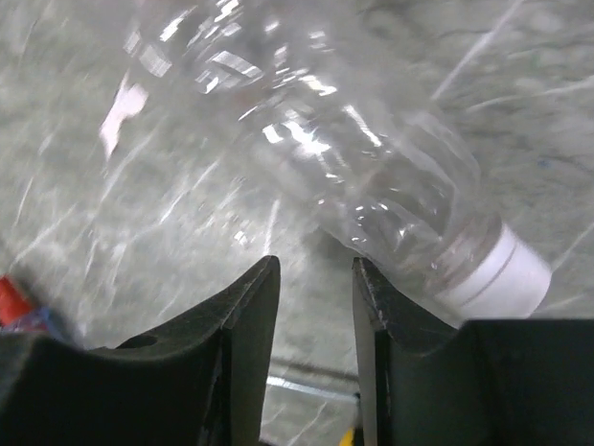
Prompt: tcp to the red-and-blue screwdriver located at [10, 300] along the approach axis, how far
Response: 0.010m.

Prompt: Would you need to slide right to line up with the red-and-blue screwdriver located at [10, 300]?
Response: No.

